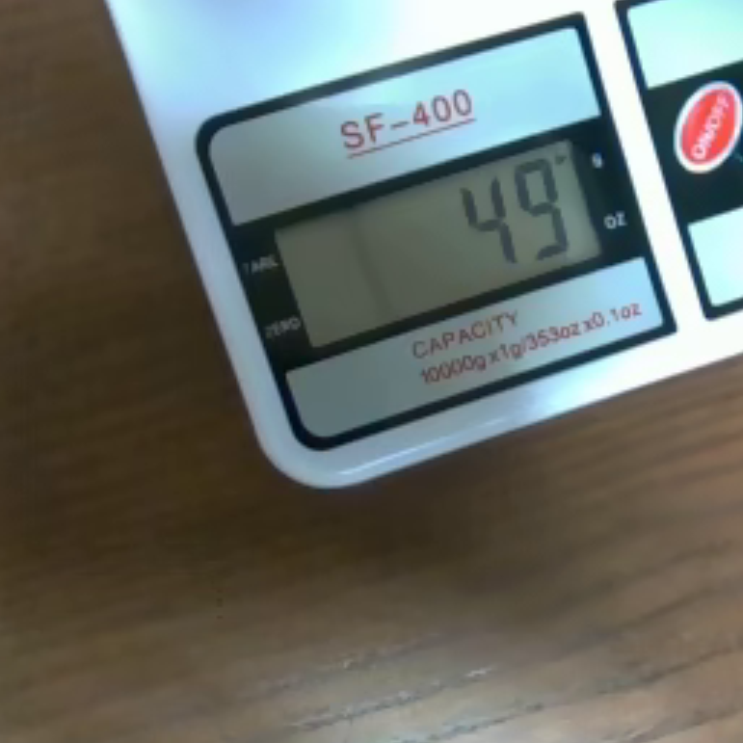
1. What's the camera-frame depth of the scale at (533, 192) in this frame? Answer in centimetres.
15.4 cm
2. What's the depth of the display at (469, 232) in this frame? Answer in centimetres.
15.3 cm
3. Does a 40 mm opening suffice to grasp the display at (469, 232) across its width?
Yep
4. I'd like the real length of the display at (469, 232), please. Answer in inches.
2.0 in
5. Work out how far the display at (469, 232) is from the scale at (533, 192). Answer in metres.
0.013 m
